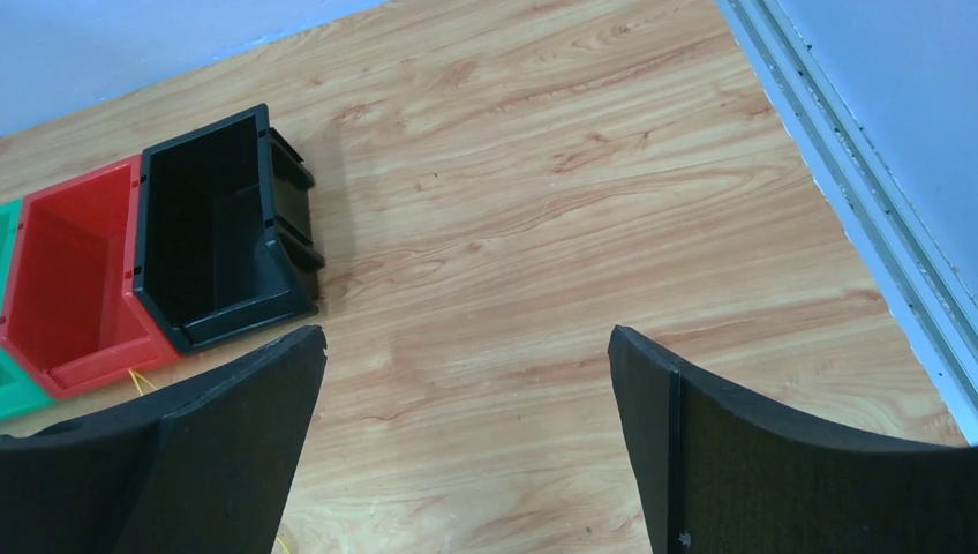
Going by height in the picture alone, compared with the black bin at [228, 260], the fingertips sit lower.
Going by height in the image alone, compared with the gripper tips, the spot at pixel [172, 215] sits higher.
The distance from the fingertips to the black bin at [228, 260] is 38.3 cm.
